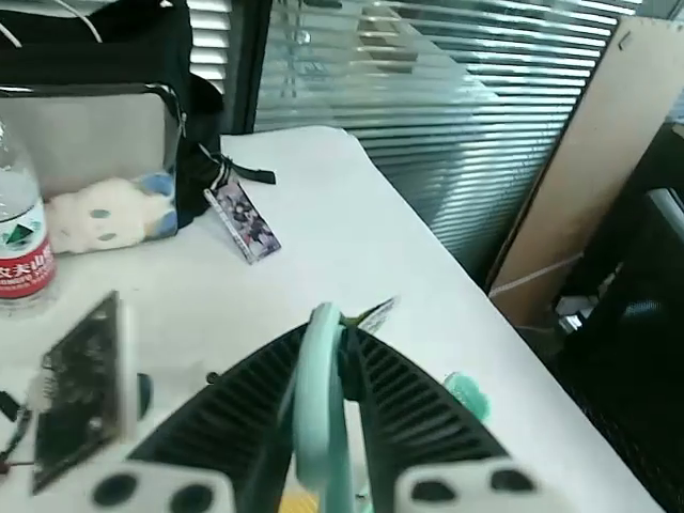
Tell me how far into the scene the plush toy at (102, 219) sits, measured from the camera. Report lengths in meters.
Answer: The depth is 0.474 m.
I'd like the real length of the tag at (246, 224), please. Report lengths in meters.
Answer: 0.099 m.
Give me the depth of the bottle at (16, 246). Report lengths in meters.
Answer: Approximately 0.378 m.
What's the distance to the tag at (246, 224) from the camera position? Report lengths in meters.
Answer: 0.559 m.
